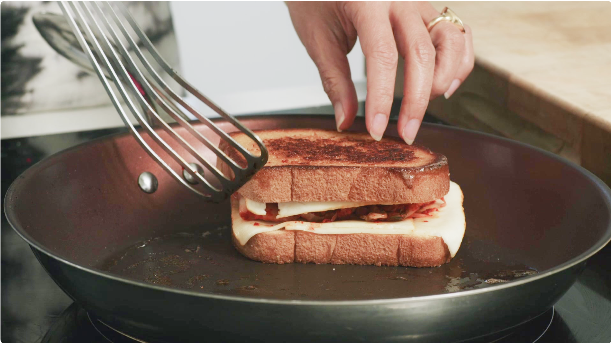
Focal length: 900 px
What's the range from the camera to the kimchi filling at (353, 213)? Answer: 469 millimeters
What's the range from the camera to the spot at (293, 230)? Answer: 457 millimeters
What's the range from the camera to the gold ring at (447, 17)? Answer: 530 millimeters
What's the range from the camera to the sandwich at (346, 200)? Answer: 455 millimeters
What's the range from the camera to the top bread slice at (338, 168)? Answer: 450 millimeters
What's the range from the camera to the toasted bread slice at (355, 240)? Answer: 454 millimeters
